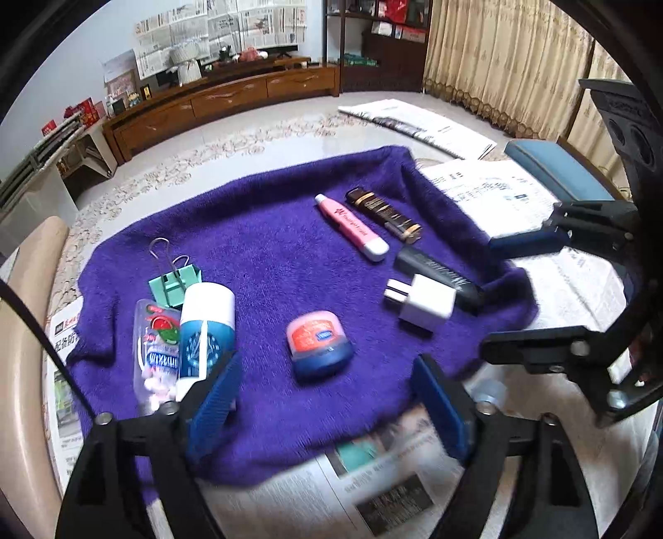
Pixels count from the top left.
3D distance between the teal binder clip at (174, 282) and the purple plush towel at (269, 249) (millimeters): 80
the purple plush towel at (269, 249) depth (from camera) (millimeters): 200
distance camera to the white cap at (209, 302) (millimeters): 138
